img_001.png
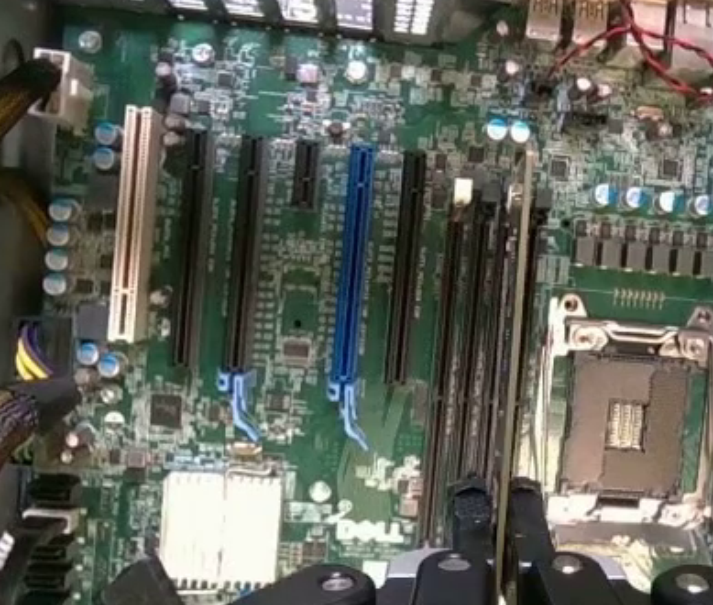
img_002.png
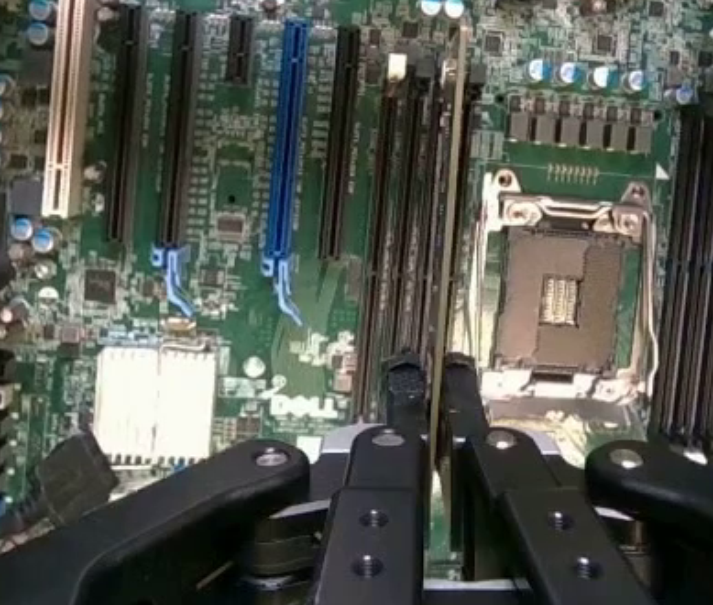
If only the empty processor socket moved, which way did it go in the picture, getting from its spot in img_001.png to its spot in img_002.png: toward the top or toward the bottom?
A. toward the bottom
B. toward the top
B
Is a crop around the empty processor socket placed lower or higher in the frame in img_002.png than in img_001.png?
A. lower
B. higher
B
